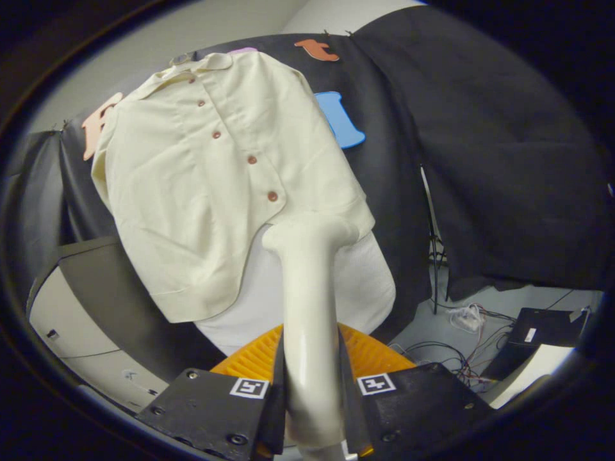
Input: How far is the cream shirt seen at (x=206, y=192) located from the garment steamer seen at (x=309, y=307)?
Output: 0.255 metres
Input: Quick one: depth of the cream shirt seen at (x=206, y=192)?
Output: The depth is 0.285 metres.
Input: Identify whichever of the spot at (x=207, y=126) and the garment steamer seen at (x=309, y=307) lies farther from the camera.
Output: Probably the spot at (x=207, y=126).
